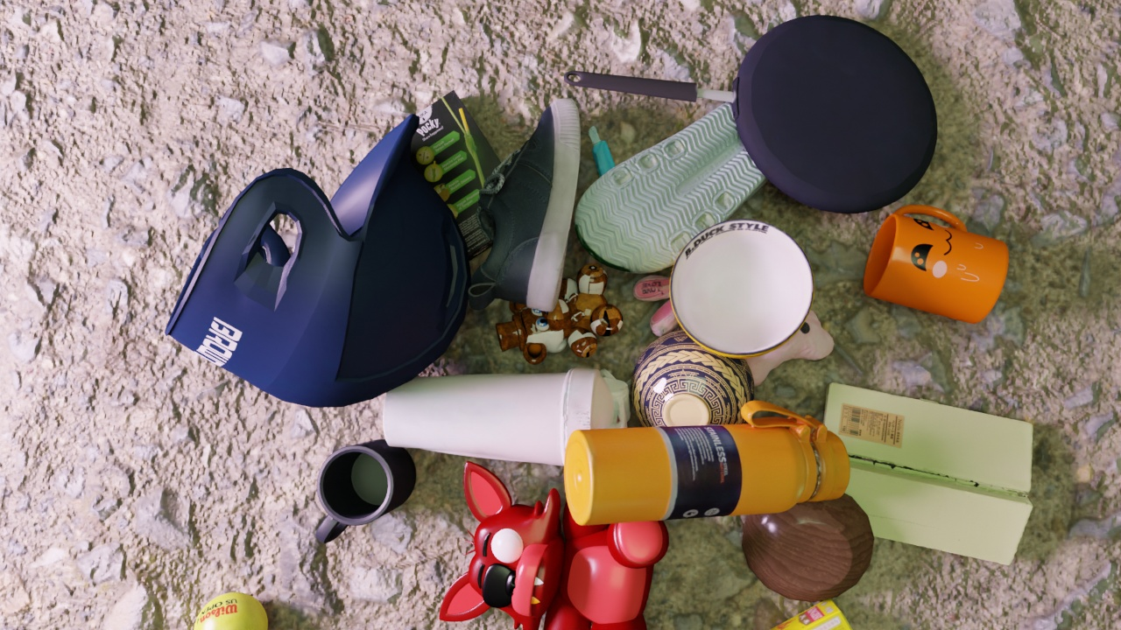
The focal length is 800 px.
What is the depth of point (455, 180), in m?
0.78
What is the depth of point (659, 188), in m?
0.72
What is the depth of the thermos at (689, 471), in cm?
66.2
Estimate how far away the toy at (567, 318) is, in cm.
75.8
